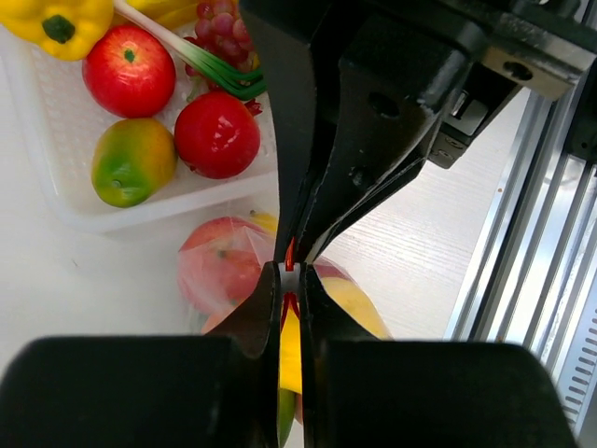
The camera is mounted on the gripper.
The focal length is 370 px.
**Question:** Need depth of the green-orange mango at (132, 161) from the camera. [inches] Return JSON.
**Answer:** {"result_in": 11.0}

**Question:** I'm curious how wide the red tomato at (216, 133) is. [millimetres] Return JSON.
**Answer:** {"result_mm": 74}

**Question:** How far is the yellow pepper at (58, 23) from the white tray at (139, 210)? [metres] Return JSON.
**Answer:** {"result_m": 0.150}

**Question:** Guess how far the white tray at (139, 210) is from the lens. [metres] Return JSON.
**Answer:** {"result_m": 0.278}

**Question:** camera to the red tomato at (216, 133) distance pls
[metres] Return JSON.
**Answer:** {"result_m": 0.312}

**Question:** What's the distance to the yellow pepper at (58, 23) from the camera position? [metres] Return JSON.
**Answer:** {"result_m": 0.267}

